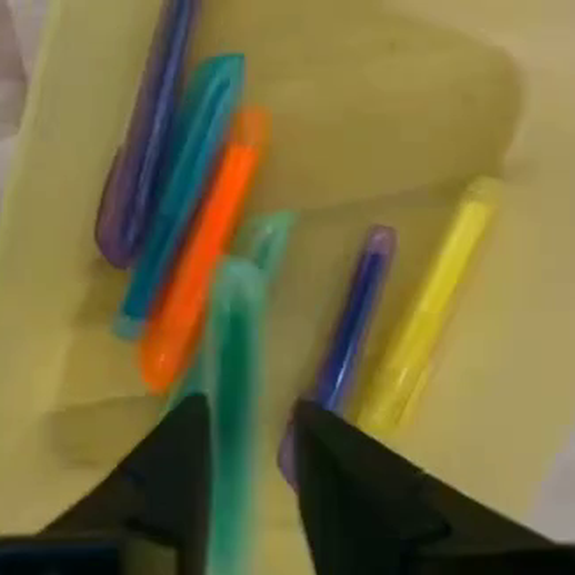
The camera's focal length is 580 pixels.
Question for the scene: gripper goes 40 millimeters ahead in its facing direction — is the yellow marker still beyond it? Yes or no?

yes

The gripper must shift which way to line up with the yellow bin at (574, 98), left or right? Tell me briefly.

My answer: right.

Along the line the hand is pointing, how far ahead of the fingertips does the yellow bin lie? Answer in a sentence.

I'd say 82 millimeters.

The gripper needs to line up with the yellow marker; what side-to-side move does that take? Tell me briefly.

Close to 53 millimeters right.

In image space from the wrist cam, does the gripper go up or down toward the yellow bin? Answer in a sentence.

Shift up.

